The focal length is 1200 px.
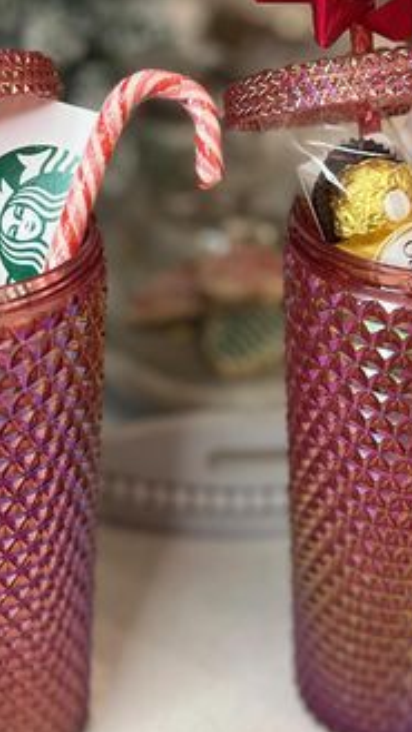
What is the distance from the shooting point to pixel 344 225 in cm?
42

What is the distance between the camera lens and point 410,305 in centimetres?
41

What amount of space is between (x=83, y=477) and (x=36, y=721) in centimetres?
11

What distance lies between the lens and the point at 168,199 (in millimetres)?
964

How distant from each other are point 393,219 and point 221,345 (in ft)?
1.09

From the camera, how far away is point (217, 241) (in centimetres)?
90

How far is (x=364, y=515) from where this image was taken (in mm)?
469

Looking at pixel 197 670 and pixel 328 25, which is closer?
pixel 328 25

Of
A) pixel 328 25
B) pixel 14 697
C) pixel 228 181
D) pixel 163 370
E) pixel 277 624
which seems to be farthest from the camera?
pixel 228 181

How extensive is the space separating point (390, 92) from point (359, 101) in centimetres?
1

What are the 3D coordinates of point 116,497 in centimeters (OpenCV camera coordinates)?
(-5, 7, 64)

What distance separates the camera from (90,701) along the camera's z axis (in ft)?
1.80

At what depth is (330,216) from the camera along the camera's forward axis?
430 mm

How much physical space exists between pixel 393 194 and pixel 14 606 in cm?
21

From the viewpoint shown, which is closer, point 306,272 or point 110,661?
point 306,272

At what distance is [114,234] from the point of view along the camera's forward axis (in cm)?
88

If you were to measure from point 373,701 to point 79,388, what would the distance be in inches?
7.9

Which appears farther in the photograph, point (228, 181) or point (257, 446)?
point (228, 181)

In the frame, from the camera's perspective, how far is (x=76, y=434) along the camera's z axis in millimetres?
449

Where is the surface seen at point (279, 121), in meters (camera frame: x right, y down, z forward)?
(0.03, -0.08, 0.40)

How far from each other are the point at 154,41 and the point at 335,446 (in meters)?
0.46

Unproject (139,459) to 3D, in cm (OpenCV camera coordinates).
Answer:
(-3, 5, 63)

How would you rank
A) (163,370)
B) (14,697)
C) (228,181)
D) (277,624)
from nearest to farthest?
1. (14,697)
2. (277,624)
3. (163,370)
4. (228,181)
